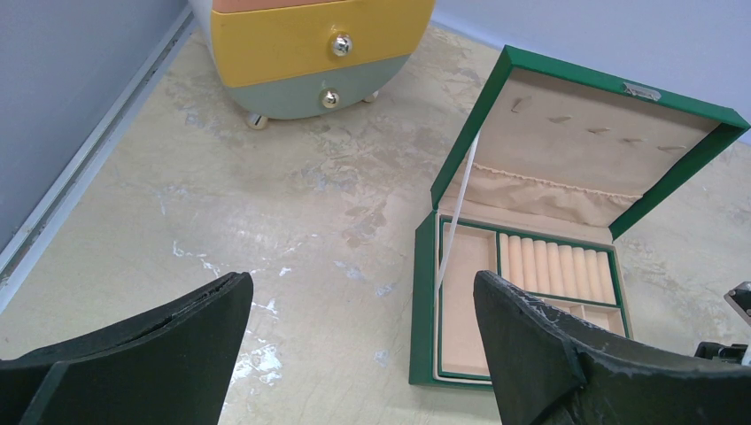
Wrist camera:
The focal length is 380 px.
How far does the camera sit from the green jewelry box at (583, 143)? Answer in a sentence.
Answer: From where the picture was taken, the green jewelry box is about 35.8 cm away.
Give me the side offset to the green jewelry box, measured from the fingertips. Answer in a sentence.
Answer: Compared with the fingertips, the green jewelry box sits off to the side by 19.9 cm right.
